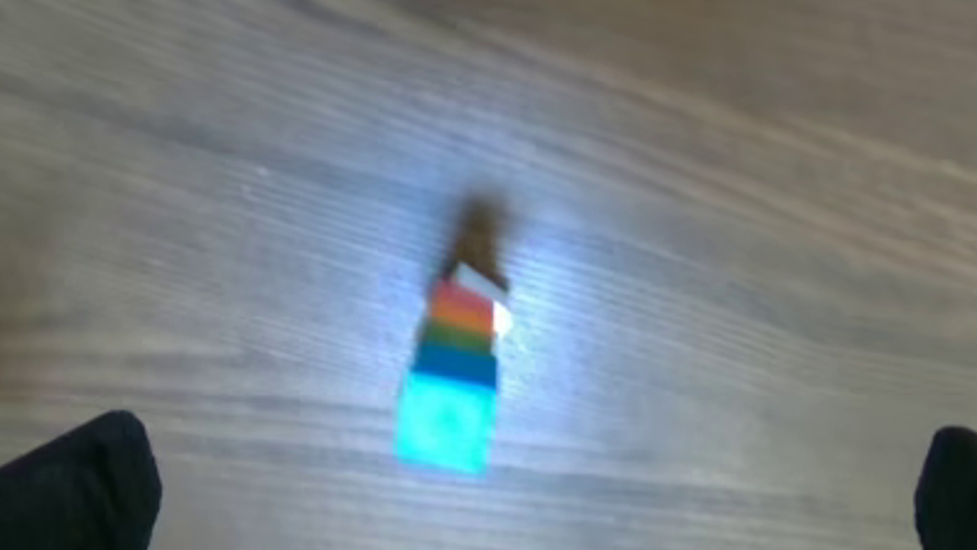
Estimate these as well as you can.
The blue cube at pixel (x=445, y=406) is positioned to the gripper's left.
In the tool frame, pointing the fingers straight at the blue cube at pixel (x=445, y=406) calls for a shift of 2.7 cm left and 8.3 cm down.
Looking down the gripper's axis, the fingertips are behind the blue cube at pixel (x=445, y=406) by 10.3 cm.
